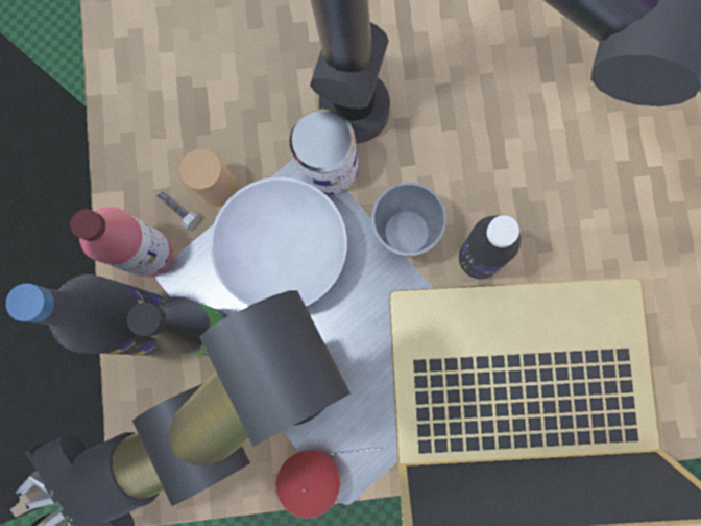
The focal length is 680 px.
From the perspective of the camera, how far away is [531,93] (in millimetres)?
875

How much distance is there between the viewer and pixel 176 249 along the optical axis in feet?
2.845

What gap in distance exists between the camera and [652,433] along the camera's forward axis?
2.596 ft

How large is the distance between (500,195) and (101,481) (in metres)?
0.554

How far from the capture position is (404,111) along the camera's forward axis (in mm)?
880

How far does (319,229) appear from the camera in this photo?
848mm

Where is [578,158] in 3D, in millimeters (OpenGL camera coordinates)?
(294, 135, -859)

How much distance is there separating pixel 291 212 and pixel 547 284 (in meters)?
0.330

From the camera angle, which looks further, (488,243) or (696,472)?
(696,472)

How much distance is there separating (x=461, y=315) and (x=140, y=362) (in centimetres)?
39.9

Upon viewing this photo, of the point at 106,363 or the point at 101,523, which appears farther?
the point at 106,363

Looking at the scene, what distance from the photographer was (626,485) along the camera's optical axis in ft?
2.268

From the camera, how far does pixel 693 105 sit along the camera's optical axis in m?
0.861

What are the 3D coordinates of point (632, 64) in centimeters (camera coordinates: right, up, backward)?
(17.6, 12.4, -41.3)

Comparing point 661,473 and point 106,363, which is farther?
point 106,363

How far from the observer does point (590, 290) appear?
32.30 inches

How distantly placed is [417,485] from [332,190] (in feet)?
1.188
